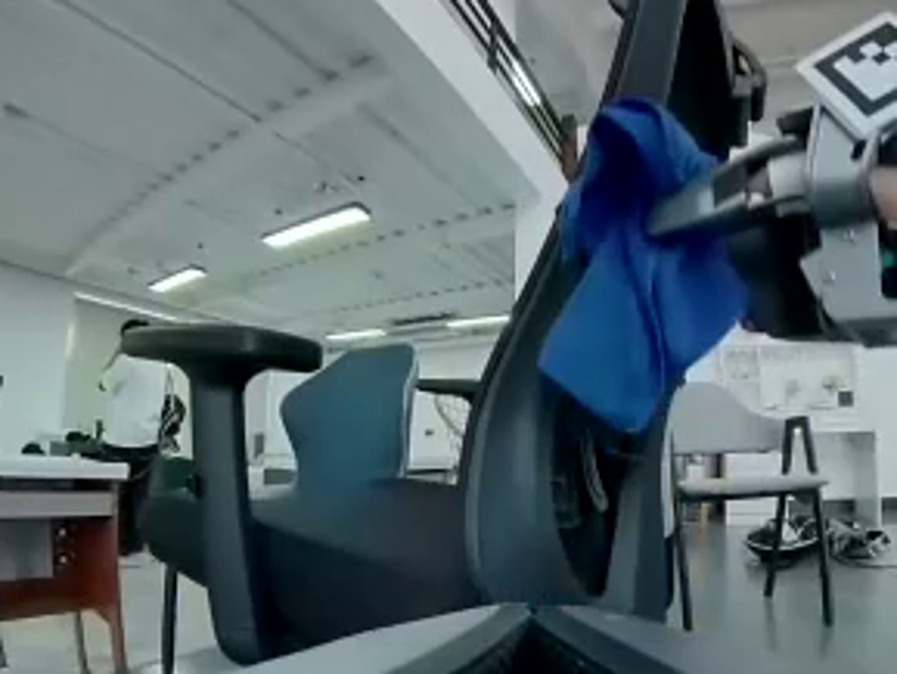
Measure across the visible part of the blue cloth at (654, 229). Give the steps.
Physical size ≈ 20.2 cm
Edge pixels: (631, 439), (668, 112)
Size in pixels = √((668 - 631)² + (439 - 112)²) = 329 px
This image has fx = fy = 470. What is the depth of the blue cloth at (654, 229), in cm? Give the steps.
Depth = focal length · physical size / size in pixels = 470 · 20.2 / 329 = 28.9 cm
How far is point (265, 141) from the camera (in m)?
2.621
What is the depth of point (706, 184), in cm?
24.4
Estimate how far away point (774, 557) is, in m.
1.470
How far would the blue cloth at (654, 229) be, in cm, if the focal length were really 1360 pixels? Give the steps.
Depth = focal length · physical size / size in pixels = 1360 · 20.2 / 329 = 83.5 cm
